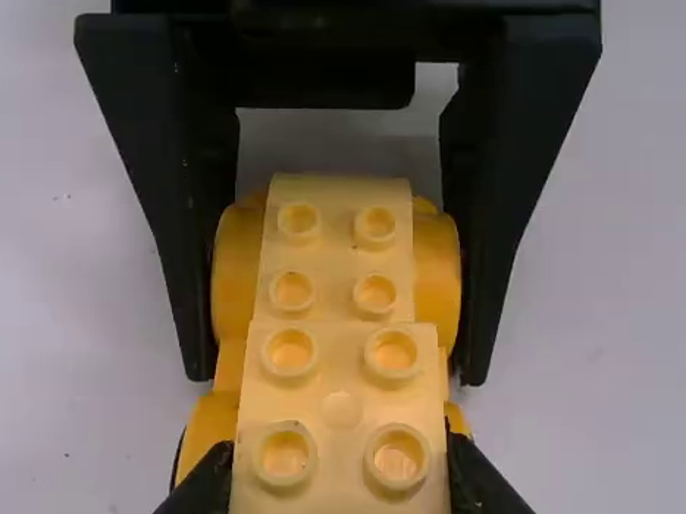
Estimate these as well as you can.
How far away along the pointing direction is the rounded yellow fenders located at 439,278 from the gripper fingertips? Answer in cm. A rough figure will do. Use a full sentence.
For the fingertips to be even with the rounded yellow fenders located at 439,278, the arm must advance 4 cm.
